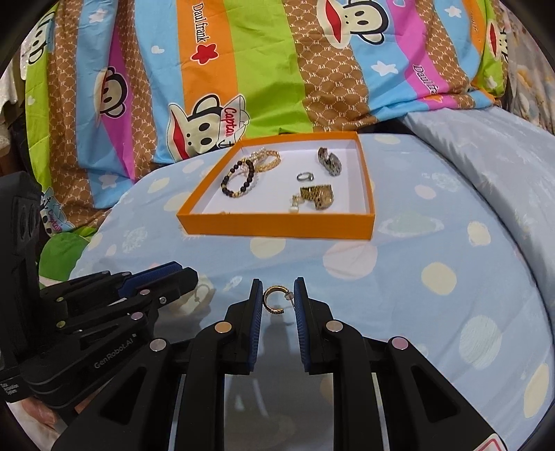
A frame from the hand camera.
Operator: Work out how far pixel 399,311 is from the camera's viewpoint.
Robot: Around 13.5 centimeters.
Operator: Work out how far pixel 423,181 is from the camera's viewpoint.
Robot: Around 23.1 centimeters.
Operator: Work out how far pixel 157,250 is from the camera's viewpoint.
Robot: Around 24.0 centimeters.
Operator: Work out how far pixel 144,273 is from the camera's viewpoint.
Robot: Around 13.8 centimeters.
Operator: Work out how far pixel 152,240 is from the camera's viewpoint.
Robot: Around 25.6 centimeters.
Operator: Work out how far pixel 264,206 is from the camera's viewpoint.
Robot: Around 25.5 centimeters.
